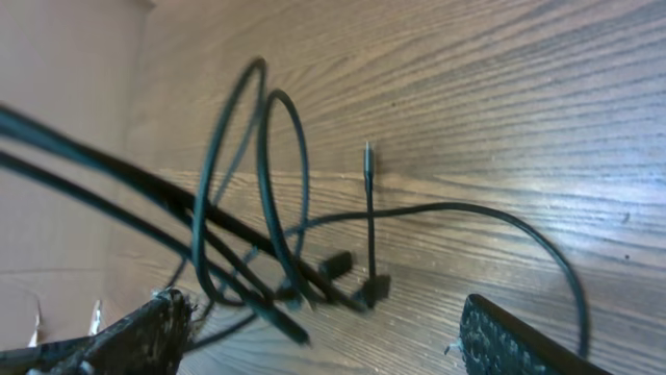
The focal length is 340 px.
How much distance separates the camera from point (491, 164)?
23.4 cm

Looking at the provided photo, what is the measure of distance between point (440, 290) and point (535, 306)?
0.061 m

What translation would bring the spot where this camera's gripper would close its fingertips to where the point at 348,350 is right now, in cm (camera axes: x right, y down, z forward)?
(1.6, 11.0, 20.1)

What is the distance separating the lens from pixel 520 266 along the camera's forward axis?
0.215 metres

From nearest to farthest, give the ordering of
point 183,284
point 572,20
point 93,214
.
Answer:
point 572,20
point 183,284
point 93,214

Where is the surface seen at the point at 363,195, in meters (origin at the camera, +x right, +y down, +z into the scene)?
(0.031, 0.008, 0.306)

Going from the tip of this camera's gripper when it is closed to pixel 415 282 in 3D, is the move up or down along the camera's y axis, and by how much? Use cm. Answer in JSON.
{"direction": "down", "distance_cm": 4.0}

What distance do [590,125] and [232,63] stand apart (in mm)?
443

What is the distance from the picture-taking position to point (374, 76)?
0.314 m

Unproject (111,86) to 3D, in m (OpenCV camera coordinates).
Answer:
(-0.498, -0.226, 0.764)

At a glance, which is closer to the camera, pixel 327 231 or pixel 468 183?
pixel 468 183

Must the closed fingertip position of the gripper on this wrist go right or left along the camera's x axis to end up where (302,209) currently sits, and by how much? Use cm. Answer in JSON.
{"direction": "left", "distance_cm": 2.9}

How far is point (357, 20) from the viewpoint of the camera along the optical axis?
337 mm

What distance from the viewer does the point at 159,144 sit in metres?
0.643

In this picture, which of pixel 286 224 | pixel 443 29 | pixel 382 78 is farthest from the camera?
pixel 286 224

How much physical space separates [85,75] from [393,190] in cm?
77.1

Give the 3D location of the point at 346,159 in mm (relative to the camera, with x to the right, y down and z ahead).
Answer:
(15, -25, 324)

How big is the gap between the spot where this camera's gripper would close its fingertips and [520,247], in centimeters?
17.3

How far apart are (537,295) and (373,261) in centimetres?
12.4

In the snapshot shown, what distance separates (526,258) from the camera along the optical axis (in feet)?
0.700

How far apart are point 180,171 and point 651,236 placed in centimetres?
57.5

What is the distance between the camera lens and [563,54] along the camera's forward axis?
0.699 ft

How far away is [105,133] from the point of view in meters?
0.756

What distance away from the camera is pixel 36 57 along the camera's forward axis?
0.666 metres

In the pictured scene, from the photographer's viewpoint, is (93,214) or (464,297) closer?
(464,297)

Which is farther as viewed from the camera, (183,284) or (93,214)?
(93,214)

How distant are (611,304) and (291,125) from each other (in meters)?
0.312
